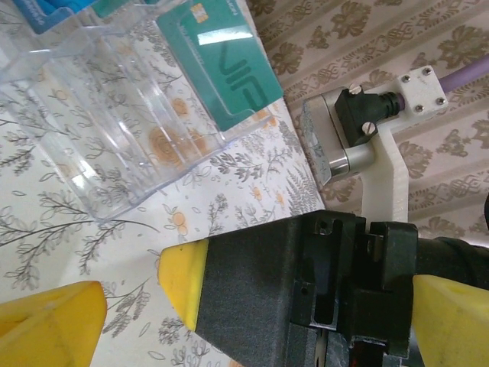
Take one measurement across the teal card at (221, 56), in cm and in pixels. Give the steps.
True size ≈ 5.6 cm
Edges: (187, 76), (256, 37)
Size in pixels = √((256 − 187)² + (76 − 37)²) = 79 px
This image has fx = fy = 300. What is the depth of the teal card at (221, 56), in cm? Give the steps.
Distance from the camera = focal length × true size ÷ size in pixels = 300 × 5.6 ÷ 79 = 21.3 cm
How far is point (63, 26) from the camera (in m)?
0.17
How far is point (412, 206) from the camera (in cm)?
51.5
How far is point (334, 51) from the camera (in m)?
0.56
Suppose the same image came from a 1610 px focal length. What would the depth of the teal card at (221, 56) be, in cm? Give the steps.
Distance from the camera = focal length × true size ÷ size in pixels = 1610 × 5.6 ÷ 79 = 114.1 cm
